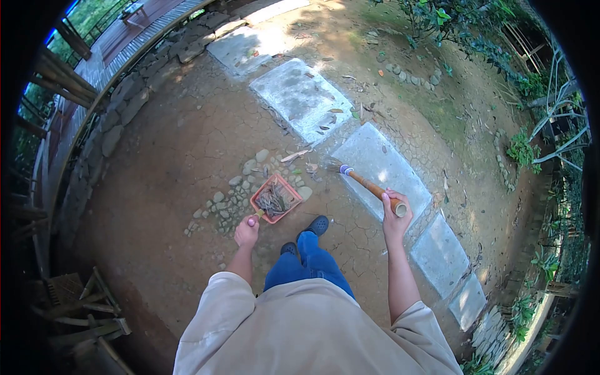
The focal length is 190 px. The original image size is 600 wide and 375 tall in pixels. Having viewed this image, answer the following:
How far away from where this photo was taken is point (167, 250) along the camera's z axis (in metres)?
1.282

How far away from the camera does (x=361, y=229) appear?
4.604 feet

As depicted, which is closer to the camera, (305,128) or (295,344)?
(295,344)

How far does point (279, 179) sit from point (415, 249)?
4.157 feet

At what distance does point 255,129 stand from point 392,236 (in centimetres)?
132.7

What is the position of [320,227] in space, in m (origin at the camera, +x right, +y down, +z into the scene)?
(0.119, 0.240, 1.311)

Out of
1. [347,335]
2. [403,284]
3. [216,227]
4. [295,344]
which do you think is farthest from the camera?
[216,227]

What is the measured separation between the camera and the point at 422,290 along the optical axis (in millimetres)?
1363

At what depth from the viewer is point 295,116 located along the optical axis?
1442 mm

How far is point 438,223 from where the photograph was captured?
4.724 feet

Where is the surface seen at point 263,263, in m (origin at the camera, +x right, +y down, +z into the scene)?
(-0.300, 0.534, 1.364)

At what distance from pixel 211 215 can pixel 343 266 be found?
107.0cm

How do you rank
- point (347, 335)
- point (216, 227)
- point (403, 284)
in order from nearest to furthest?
point (347, 335)
point (403, 284)
point (216, 227)

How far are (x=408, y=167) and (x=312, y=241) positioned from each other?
40.19 inches

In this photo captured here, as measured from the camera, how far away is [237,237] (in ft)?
2.057

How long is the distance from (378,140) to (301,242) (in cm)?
101.2

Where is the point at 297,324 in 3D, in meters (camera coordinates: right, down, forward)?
(-0.009, 0.229, 0.276)

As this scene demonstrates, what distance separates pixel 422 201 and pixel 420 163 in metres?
0.352

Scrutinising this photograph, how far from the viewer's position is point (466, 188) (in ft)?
5.032

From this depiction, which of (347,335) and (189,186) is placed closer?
(347,335)

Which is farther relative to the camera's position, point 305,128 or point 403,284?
point 305,128

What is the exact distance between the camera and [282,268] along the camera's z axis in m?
0.656

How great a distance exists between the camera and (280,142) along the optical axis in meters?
1.445
